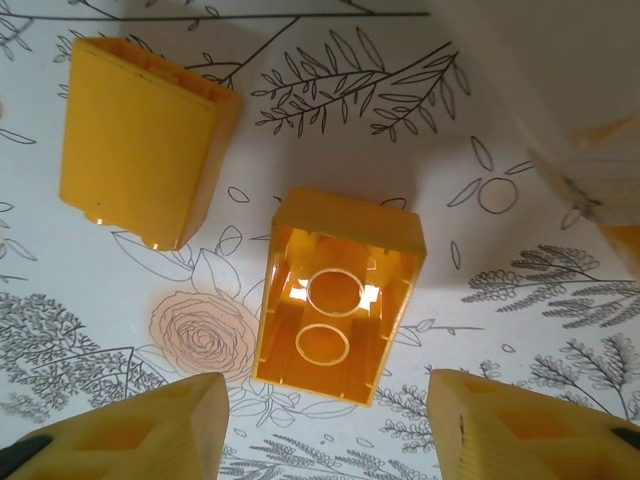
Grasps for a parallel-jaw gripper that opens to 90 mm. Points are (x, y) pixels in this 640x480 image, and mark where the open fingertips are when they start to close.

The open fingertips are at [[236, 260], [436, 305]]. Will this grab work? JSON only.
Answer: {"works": true}

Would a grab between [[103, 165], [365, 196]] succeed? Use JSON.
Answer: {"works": false, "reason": "finger_hits_object"}

